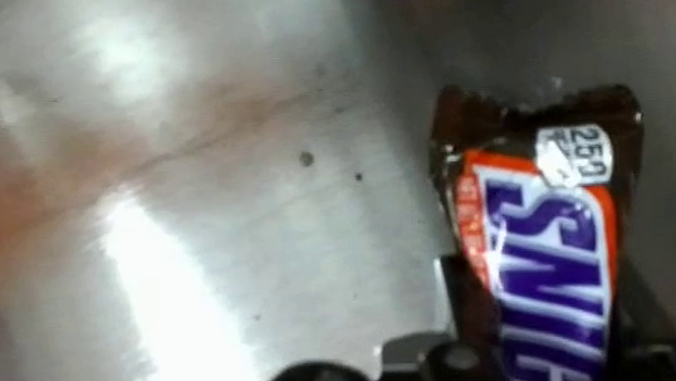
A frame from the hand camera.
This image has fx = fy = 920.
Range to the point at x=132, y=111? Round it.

around 0.18 meters

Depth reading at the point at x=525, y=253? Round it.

around 0.14 meters

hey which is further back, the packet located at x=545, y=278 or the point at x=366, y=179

the point at x=366, y=179

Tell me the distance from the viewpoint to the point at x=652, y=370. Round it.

around 0.13 meters

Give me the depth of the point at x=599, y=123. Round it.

around 0.14 meters

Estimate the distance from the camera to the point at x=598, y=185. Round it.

around 0.14 meters

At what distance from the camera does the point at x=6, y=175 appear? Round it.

around 0.19 meters

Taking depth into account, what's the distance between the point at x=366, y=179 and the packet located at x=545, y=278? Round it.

around 0.05 meters

